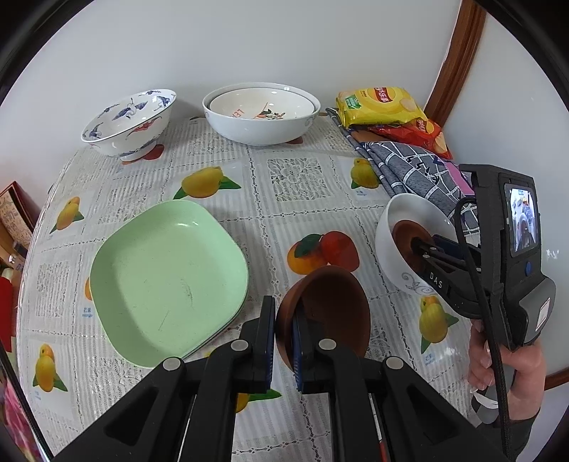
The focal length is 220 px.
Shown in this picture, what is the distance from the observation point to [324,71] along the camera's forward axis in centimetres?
36.0

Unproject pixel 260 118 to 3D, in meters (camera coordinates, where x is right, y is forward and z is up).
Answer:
(-0.039, 0.358, 0.242)

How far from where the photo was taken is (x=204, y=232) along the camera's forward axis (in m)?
0.20

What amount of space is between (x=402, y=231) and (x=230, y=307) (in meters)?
0.20

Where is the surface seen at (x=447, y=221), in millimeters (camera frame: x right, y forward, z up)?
(210, 216, 33)

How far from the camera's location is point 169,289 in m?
0.18

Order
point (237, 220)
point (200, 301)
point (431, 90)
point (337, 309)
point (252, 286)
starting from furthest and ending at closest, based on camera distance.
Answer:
point (431, 90)
point (237, 220)
point (252, 286)
point (200, 301)
point (337, 309)

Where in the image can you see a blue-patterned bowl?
[132, 121]

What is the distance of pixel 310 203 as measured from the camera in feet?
0.89

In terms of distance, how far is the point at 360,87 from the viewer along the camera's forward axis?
0.40m

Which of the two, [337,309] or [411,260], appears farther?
[411,260]

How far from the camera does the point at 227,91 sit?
0.33 meters

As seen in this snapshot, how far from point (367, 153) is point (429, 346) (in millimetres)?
316

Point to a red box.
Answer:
(14, 213)

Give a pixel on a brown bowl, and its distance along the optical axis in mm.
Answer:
(333, 306), 131 mm

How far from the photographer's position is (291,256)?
23.2 cm

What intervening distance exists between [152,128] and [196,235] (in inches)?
7.87

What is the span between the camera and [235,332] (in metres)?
0.19

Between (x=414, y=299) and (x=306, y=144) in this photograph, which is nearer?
(x=414, y=299)

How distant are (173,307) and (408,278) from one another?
0.710 feet
